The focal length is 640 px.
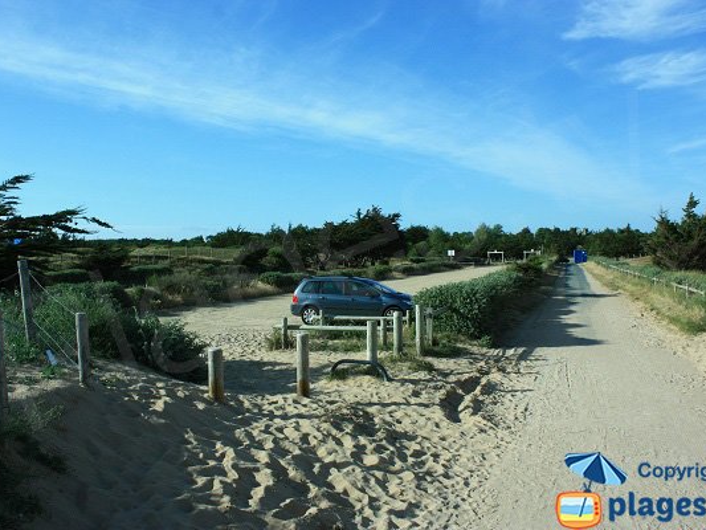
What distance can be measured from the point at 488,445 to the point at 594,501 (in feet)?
6.18

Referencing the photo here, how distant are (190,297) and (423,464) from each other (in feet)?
69.1

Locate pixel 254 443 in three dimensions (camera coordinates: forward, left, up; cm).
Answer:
(659, 101, -183)

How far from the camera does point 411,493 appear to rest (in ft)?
19.5

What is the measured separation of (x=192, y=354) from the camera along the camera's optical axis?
10770 millimetres

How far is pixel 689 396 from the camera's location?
10.0 metres

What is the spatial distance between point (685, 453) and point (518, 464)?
1.90 meters

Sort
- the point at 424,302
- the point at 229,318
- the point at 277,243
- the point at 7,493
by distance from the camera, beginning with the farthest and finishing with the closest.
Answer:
the point at 277,243 → the point at 229,318 → the point at 424,302 → the point at 7,493

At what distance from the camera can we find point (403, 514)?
18.0 ft

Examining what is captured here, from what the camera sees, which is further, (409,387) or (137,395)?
(409,387)

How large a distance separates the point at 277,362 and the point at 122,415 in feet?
19.9

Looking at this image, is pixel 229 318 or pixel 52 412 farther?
pixel 229 318

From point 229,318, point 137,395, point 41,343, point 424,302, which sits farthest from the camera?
point 229,318

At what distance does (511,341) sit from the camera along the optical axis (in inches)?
668

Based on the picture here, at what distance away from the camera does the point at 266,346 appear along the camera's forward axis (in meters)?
14.5

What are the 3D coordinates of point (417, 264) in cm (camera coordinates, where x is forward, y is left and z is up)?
(6249, -629, 6)

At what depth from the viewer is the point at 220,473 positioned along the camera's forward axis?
5.57 meters

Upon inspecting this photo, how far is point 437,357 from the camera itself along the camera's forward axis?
1353 cm

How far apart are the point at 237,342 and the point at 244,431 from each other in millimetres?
8633

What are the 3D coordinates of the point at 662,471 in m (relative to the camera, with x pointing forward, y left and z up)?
(6.52, -3.13, -2.08)

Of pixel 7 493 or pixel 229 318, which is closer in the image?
pixel 7 493

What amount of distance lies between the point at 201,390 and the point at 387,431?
2521mm

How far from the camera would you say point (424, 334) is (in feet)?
45.5
